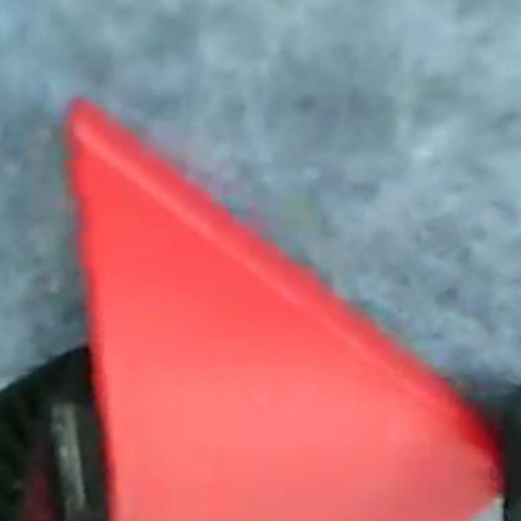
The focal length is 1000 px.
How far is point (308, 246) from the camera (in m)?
0.110
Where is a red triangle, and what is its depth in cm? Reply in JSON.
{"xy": [292, 461], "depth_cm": 10.8}
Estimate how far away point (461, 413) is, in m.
0.108
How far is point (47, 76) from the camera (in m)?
0.102
